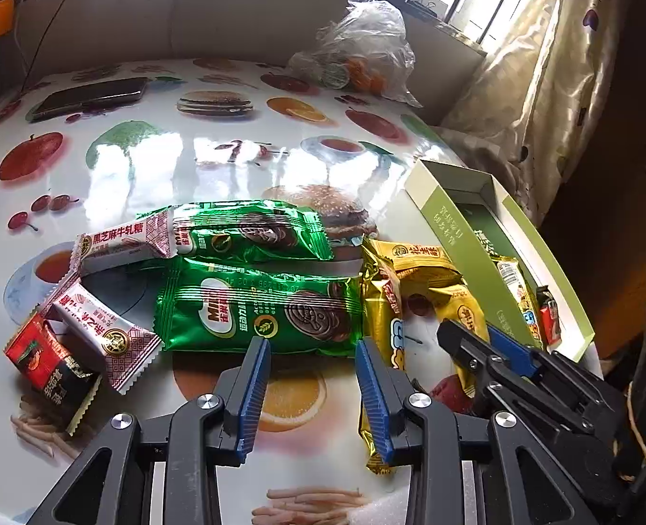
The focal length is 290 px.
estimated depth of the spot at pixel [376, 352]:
10 cm
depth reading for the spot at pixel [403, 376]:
9 cm
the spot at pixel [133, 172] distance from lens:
19 cm
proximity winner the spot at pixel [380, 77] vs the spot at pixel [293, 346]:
The spot at pixel [293, 346]
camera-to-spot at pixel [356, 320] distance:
16 cm
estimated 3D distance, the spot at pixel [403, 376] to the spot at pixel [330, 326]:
7 cm
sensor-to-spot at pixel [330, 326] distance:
16 cm
